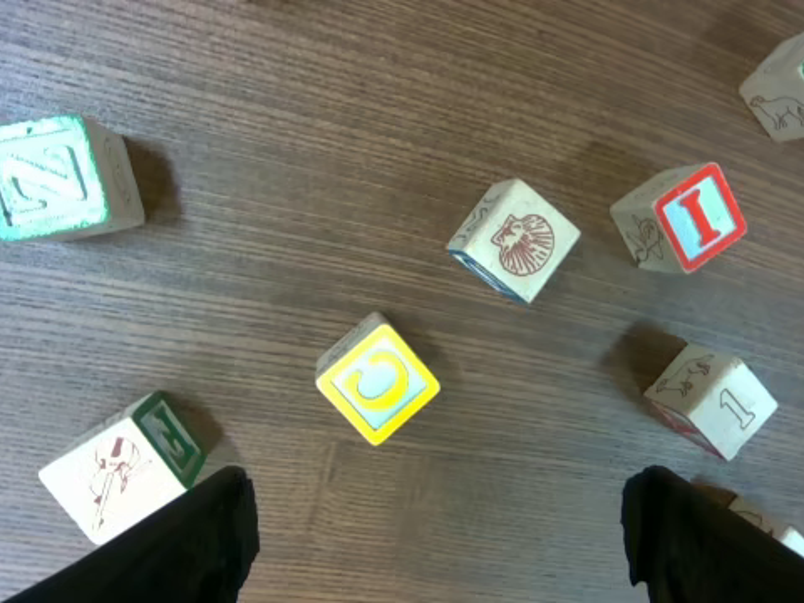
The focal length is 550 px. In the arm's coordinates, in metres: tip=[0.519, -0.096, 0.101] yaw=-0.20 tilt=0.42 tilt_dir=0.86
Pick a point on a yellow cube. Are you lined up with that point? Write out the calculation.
Yellow cube: pixel (376, 382)
Spot straight below the gripper: (393, 386)
Gap right in the picture ≈ -0.005 m
Gap up in the picture ≈ 0.001 m
Picture right, in the arm's axes = (cos(yaw), sin(yaw)) = (cos(-0.20), sin(-0.20)) = (0.980, -0.199)
Picture up, in the arm's axes = (-sin(yaw), cos(yaw)) = (0.199, 0.980)
Move = gap right * picture right + gap up * picture up = -0.005 * (0.980, -0.199) + 0.001 * (0.199, 0.980) = (-0.005, 0.002) m
Goal = tip + move = (0.519, -0.096) + (-0.005, 0.002) = (0.514, -0.094) m
Distance to move = sqrt((-0.005)^2 + 0.002^2) = 0.005 m
Lined up (within 0.02 m)? 0.005 < 0.02, so yes
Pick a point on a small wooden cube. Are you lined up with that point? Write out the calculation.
Small wooden cube: pixel (677, 216)
Spot straight below the gripper: (393, 386)
Gap right in the picture ≈ 0.099 m
Gap up in the picture ≈ 0.056 m
Picture right, in the arm's axes = (cos(yaw), sin(yaw)) = (cos(-0.20), sin(-0.20)) = (0.980, -0.199)
Picture up, in the arm's axes = (-sin(yaw), cos(yaw)) = (0.199, 0.980)
Move = gap right * picture right + gap up * picture up = 0.099 * (0.980, -0.199) + 0.056 * (0.199, 0.980) = (0.108, 0.035) m
Goal = tip + move = (0.519, -0.096) + (0.108, 0.035) = (0.627, -0.061) m
Distance to move = sqrt(0.108^2 + 0.035^2) = 0.114 m
Lined up (within 0.02 m)? 0.114 >= 0.02, so no
